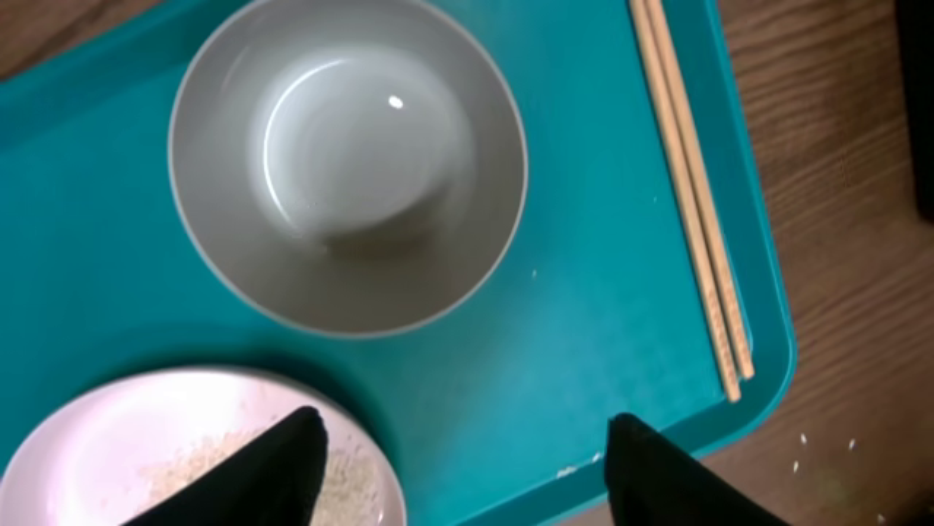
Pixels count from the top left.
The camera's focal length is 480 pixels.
how far r the fingers from the wooden chopstick at [715, 319]
(Unit: millimeters) Just the number.
203

